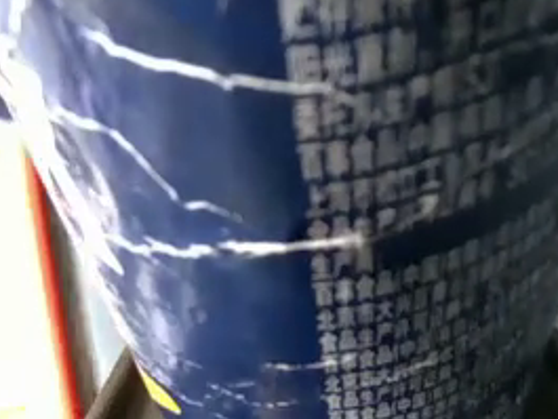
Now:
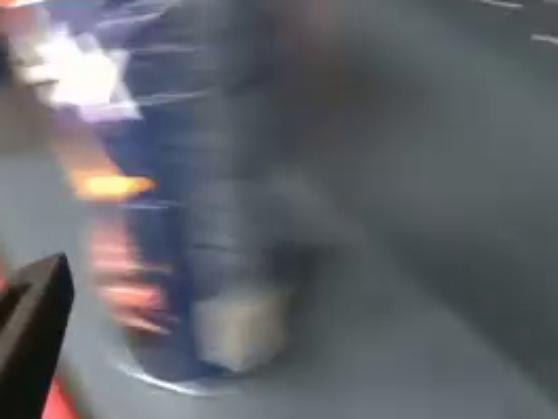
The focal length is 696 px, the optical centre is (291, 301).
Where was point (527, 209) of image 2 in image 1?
out of view
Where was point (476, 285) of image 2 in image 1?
out of view
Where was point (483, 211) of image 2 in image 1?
out of view
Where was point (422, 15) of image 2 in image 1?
out of view
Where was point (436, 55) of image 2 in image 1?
out of view
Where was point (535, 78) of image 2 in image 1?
out of view
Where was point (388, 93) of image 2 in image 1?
out of view
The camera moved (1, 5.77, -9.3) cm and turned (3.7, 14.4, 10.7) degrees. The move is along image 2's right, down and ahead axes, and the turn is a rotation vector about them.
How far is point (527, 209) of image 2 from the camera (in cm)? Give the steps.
In image 1: out of view, so can't triangulate
Estimated depth ≈ 31.9 cm
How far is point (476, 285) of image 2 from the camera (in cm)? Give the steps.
In image 1: out of view, so can't triangulate
Estimated depth ≈ 29.0 cm
